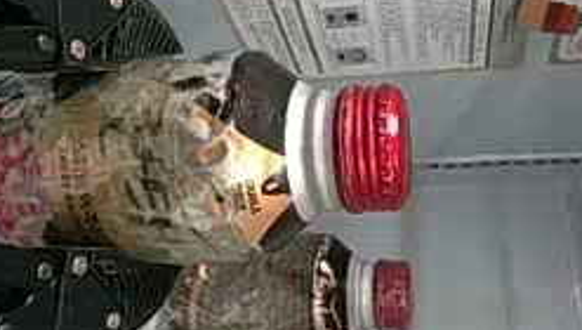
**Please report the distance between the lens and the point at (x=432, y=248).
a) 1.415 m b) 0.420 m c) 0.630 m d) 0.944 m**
b

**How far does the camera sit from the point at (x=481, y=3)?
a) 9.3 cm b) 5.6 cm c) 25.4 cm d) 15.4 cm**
c

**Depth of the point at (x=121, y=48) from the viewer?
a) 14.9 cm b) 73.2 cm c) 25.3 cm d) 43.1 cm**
a

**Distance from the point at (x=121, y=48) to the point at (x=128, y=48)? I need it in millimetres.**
3 mm

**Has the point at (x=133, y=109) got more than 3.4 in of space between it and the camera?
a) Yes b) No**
a

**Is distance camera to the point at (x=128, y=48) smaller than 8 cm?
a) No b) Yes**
a

